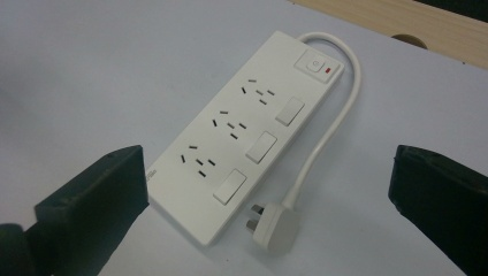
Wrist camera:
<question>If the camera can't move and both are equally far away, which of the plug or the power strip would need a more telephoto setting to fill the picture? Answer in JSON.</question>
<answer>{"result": "the plug"}</answer>
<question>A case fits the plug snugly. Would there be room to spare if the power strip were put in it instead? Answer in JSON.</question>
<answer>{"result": "no"}</answer>
